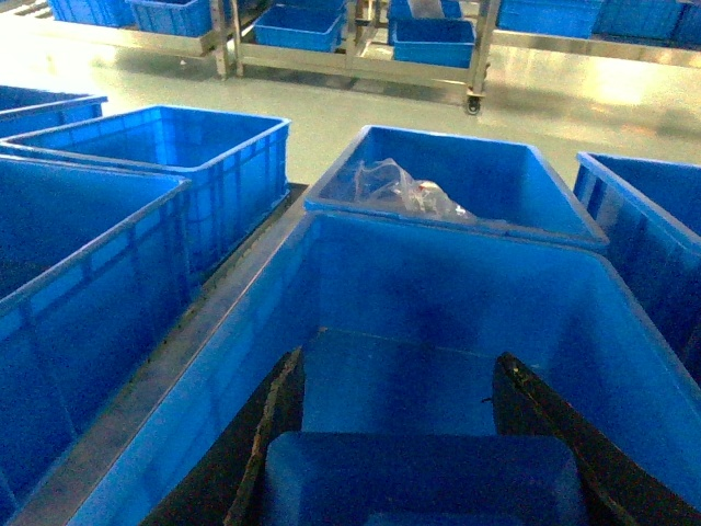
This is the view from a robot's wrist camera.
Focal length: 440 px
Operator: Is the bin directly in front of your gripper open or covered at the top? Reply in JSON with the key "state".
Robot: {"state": "open"}
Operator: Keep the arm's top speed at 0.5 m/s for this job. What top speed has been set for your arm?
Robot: The arm's top speed is set to 0.5 m/s.
Operator: How much farther off is the large blue plastic crate @ column 330, row 285 than pixel column 202, row 492 in inches?
Robot: 18.6
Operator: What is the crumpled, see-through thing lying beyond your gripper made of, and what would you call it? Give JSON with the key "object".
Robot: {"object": "a piece of clear plastic, such as a bag or wrapping"}
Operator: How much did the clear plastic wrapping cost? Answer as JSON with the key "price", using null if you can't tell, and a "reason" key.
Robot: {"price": null, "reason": "The price can't be told from a photo."}
